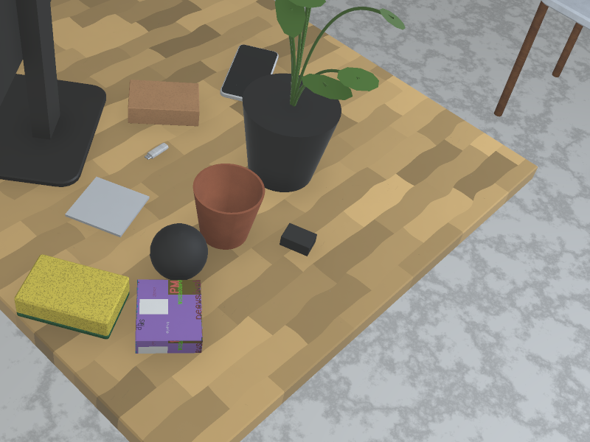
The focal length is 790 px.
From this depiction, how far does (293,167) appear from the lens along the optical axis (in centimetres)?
108.5

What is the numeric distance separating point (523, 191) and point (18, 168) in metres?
1.72

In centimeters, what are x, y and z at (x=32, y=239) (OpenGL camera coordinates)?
(-33.3, -2.4, -100.8)

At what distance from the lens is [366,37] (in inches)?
113.07

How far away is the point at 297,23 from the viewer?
925 mm

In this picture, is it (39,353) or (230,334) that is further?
(39,353)

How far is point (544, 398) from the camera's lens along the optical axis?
1914 mm

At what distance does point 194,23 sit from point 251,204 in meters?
0.48

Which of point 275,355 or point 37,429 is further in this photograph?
point 37,429

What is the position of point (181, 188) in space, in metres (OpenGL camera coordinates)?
(-0.158, 0.045, -1.107)

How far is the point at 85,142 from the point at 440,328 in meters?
1.17

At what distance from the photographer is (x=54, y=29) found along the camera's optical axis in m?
1.32

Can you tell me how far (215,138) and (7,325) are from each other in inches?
36.29

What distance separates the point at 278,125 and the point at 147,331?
0.32 metres

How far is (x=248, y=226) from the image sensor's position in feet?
3.34

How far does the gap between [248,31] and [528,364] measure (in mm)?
1121

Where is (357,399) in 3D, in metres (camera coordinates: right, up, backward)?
(0.144, -0.414, -1.837)

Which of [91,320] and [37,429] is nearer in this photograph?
[91,320]

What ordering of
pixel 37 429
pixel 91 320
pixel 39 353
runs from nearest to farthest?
pixel 91 320 → pixel 37 429 → pixel 39 353

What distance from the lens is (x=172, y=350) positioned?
91.8 cm

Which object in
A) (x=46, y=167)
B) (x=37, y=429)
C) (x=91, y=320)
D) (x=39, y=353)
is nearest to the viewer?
(x=91, y=320)

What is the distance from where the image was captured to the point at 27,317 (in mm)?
924

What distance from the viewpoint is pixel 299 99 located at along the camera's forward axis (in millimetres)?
1085
